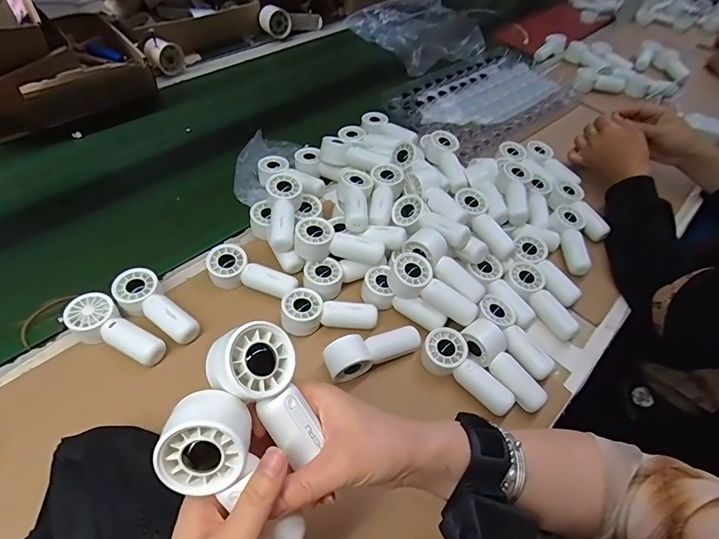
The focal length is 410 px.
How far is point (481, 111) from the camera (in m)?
0.797
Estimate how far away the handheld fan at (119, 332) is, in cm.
44.4
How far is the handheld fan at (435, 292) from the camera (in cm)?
49.2
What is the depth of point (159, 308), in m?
0.449
